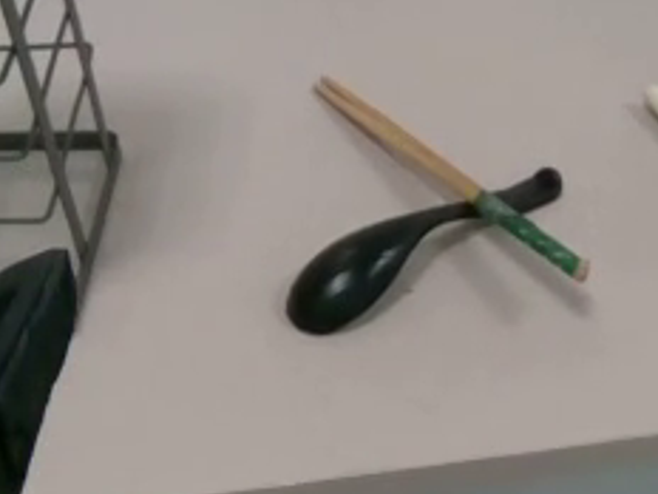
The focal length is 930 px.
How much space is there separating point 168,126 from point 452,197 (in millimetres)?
170

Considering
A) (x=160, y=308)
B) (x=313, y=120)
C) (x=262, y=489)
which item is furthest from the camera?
(x=313, y=120)

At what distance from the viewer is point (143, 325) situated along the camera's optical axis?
409 mm

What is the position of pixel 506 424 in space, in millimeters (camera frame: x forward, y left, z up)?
(358, -70, -70)

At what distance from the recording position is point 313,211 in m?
0.47

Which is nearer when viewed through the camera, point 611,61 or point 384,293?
point 384,293

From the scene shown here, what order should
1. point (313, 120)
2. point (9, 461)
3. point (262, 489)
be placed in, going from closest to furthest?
point (9, 461)
point (262, 489)
point (313, 120)

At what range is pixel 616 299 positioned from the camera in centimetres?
41.3

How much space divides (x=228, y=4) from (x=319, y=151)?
0.658 feet

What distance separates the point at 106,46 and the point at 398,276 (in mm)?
293

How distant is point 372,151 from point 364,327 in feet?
0.46

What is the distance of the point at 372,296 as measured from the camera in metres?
0.40

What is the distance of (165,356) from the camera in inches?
15.46

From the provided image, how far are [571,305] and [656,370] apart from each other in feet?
0.17

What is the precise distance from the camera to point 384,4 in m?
0.66

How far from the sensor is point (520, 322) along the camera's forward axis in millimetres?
404

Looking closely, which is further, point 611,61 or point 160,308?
point 611,61

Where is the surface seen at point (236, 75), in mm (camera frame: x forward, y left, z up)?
(585, 55, 104)

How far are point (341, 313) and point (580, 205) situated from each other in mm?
150

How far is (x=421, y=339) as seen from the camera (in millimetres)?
396

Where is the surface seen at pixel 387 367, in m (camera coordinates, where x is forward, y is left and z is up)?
(0.384, -0.025, -0.050)

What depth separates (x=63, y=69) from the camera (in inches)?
23.35
